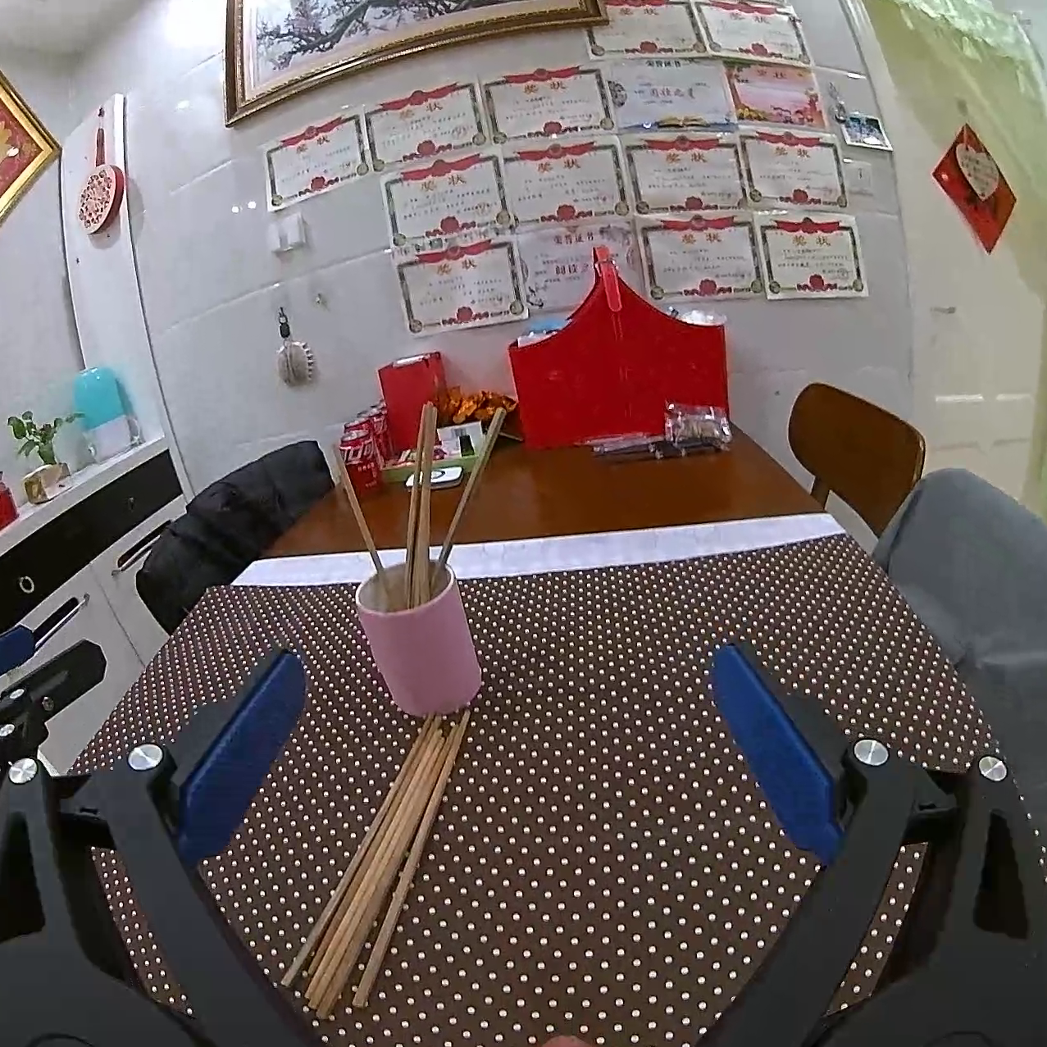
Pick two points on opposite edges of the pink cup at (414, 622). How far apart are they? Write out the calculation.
Actual size ≈ 12.9 cm
Edges: (398, 566), (440, 714)
Size in pixels = √((440 − 398)² + (714 − 566)²) = 154 px
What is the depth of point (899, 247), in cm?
84.4
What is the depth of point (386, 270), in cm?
105.2
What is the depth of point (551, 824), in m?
0.280
